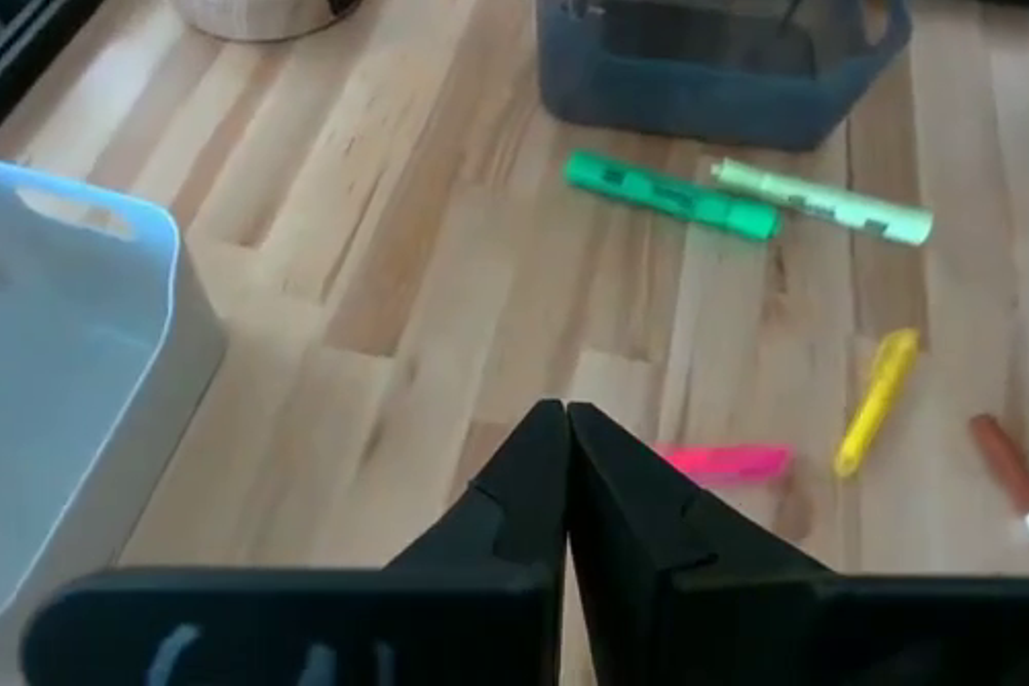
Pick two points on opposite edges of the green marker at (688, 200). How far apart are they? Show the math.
Physical size ≈ 12.1 cm
Edge pixels: (565, 165), (778, 227)
Apparent size = √((778 - 565)² + (227 - 165)²) = 222 px
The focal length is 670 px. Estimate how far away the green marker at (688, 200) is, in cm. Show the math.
Depth = focal length · physical size / apparent size = 670 · 12.1 / 222 = 36.5 cm
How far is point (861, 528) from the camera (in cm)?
29.5
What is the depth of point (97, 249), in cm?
30.7
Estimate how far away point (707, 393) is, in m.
0.324
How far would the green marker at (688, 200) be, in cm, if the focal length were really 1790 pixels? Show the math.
Depth = focal length · physical size / apparent size = 1790 · 12.1 / 222 = 97.6 cm
